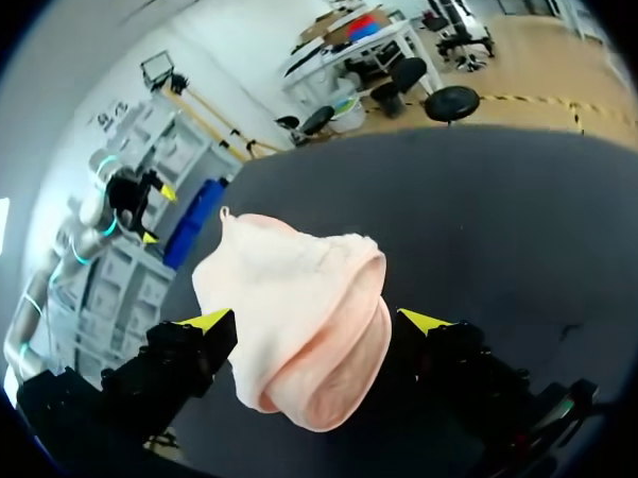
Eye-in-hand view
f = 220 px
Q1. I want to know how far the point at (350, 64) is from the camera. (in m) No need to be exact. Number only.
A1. 2.4

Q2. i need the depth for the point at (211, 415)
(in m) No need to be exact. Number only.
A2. 0.2

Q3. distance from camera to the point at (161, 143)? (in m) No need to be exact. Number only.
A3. 1.3

